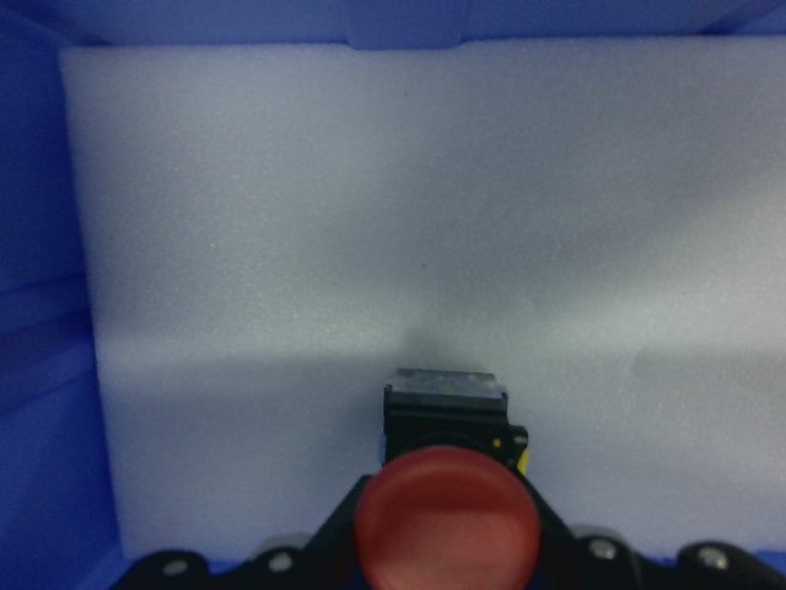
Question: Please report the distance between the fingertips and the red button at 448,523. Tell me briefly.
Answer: Distance from the fingertips to the red button at 448,523: 3.9cm.

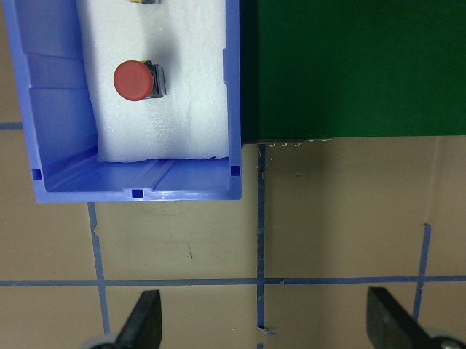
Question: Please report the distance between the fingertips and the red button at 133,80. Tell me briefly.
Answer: Distance from the fingertips to the red button at 133,80: 24.9cm.

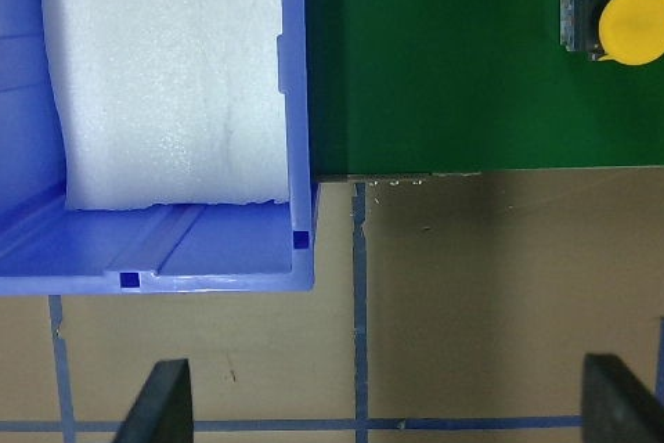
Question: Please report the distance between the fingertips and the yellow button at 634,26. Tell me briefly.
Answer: Distance from the fingertips to the yellow button at 634,26: 25.3cm.

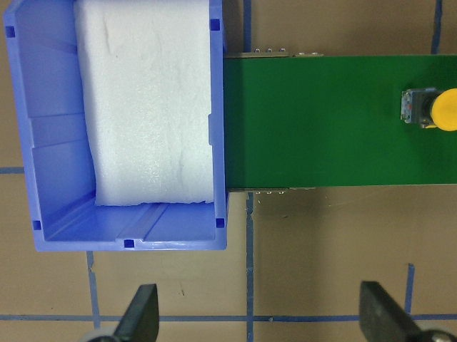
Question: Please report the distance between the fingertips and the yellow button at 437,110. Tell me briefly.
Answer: Distance from the fingertips to the yellow button at 437,110: 26.3cm.

